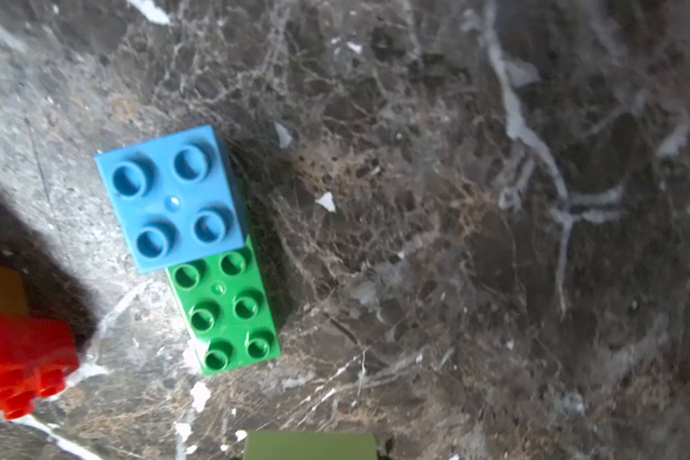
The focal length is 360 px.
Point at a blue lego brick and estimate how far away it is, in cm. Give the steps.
Location: (168, 179)
Edges: (116, 216), (235, 183)
Apparent span = sqrt((235 - 116)**2 + (216 - 183)**2) = 123 px
Physical span ~ 3.3 cm
Depth = focal length * physical span / apparent span = 360 * 3.3 / 123 = 9.7 cm
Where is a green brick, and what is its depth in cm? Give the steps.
Location: (218, 285)
Edges: (185, 317), (266, 296)
Apparent span = sqrt((266 - 185)**2 + (317 - 296)**2) = 84 px
Physical span ~ 2.9 cm
Depth = focal length * physical span / apparent span = 360 * 2.9 / 84 = 12.4 cm
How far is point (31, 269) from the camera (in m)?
0.138
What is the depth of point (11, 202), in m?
0.129
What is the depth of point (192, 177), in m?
0.096
